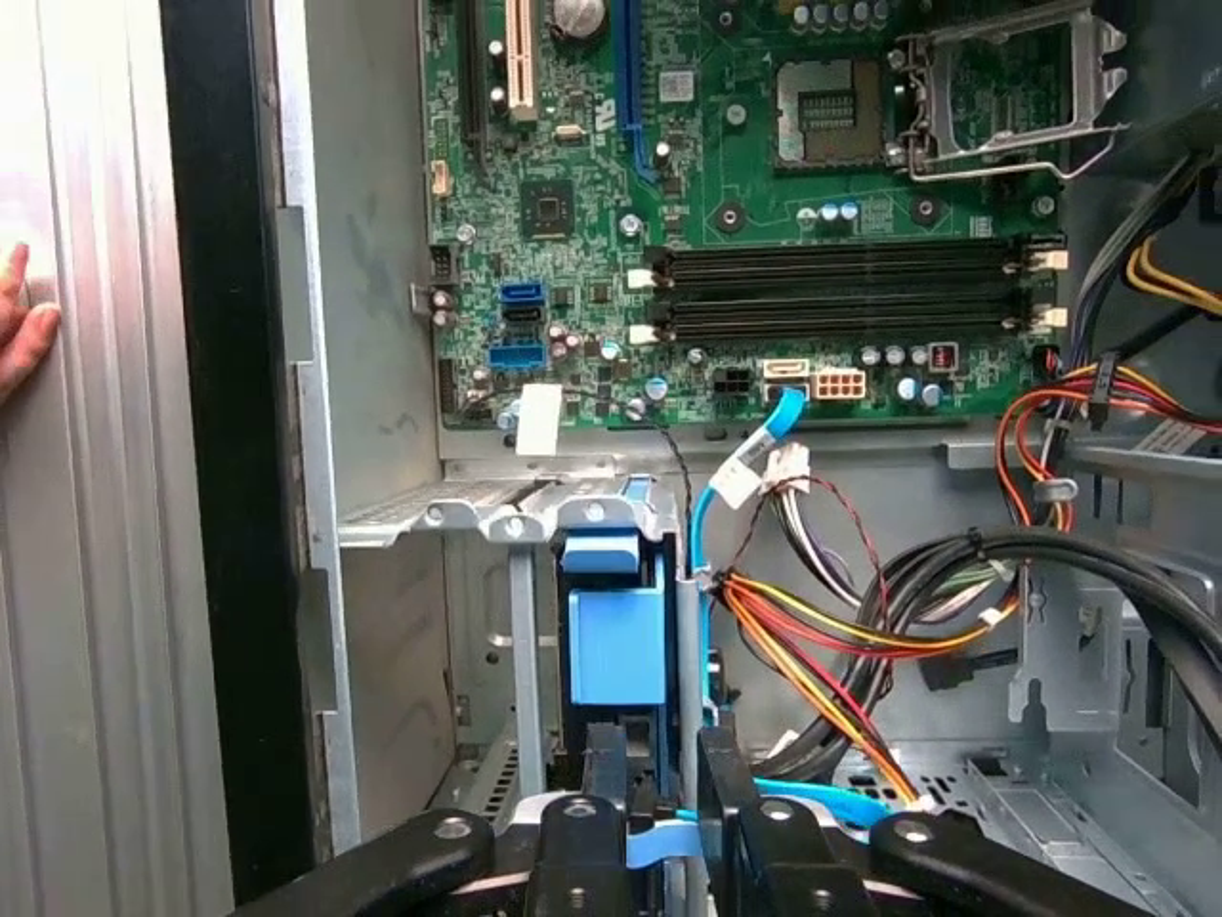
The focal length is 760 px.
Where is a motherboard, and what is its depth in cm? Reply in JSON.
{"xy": [697, 214], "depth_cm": 29.8}
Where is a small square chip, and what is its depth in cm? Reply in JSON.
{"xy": [545, 199], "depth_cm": 30.1}
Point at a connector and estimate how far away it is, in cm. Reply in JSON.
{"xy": [833, 383], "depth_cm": 29.1}
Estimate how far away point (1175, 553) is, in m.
0.229
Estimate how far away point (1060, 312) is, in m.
0.274
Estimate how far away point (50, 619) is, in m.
0.353
